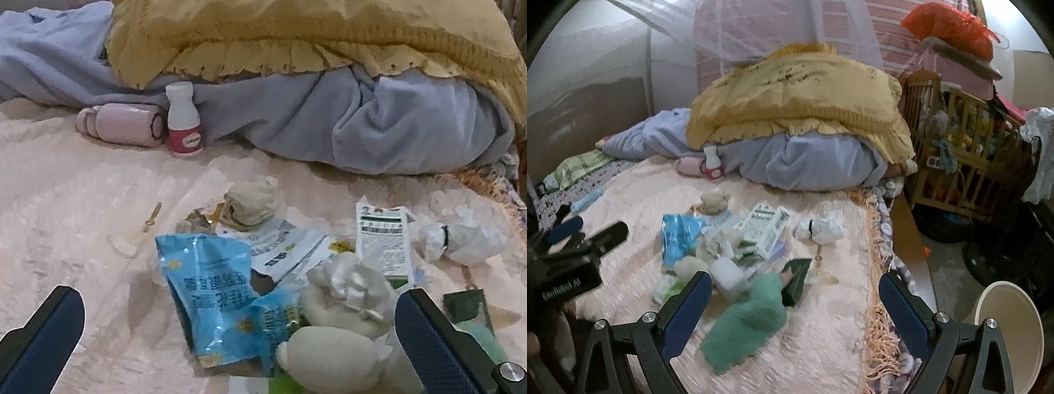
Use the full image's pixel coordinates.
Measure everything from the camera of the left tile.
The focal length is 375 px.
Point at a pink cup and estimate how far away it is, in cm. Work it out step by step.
Position in the image: (124, 123)
Edges: (120, 145), (121, 103)
Span in the image = sqrt((121 - 120)^2 + (145 - 103)^2) = 42 px
Actual span ≈ 6.8 cm
Distance = focal length * actual span / span in the image = 375 * 6.8 / 42 = 60.7 cm
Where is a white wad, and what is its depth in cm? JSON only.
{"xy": [464, 241], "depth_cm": 33.3}
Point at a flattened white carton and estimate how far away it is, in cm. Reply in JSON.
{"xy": [385, 241], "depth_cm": 31.8}
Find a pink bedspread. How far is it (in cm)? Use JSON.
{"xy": [15, 219], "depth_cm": 40.9}
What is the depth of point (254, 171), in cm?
49.7
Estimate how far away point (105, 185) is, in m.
0.480
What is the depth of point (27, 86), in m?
0.659
